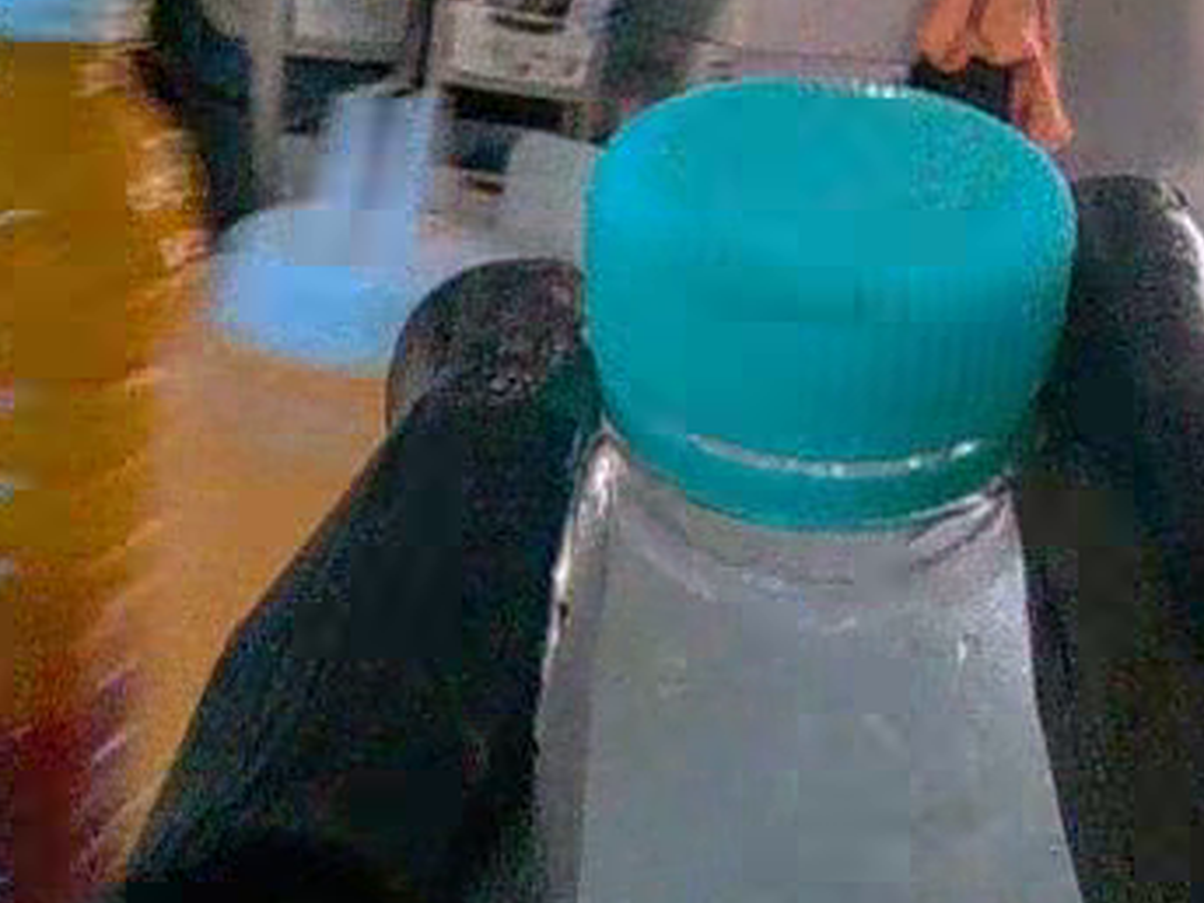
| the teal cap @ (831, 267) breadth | 2.8 centimeters |
